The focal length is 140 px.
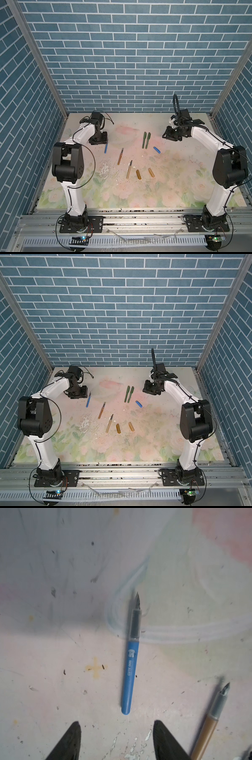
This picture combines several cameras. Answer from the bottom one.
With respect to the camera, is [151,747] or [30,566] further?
[151,747]

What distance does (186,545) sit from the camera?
0.491 feet

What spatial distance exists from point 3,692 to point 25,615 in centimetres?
8.6

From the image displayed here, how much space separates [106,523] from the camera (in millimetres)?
138

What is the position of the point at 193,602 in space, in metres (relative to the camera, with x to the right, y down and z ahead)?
(0.070, -0.030, 0.158)

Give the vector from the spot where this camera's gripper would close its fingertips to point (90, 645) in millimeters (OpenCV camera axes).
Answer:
(-32, -45, 60)

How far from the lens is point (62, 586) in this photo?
5.48 inches

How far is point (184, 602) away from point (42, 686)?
0.175 metres

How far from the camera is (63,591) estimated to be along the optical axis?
140 mm

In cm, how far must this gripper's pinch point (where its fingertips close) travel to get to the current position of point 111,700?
7.3

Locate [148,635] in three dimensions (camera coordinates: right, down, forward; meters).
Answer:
(0.023, 0.003, 0.156)

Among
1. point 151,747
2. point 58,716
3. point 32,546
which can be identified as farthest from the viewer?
point 151,747

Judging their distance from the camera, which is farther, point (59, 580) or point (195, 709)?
point (195, 709)

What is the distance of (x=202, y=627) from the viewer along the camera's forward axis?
6.40 inches

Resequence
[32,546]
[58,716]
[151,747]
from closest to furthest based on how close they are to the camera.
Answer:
[32,546] → [58,716] → [151,747]

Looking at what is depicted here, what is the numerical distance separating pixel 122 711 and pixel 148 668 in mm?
57

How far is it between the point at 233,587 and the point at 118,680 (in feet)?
0.504

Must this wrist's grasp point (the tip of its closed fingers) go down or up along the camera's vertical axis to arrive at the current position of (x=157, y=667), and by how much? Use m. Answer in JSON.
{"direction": "up", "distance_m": 0.022}

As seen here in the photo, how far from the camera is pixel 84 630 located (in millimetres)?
147

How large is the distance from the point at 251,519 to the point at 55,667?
23.9cm

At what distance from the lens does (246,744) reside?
0.627 feet

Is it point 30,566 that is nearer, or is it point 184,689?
point 30,566

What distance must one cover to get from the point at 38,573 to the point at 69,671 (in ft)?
0.318

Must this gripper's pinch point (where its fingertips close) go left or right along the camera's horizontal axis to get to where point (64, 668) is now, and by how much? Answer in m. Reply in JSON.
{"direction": "left", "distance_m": 0.060}

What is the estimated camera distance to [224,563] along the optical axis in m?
0.157

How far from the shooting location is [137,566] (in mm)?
146

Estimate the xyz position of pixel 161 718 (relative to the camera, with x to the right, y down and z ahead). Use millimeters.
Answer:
(44, 98, 171)
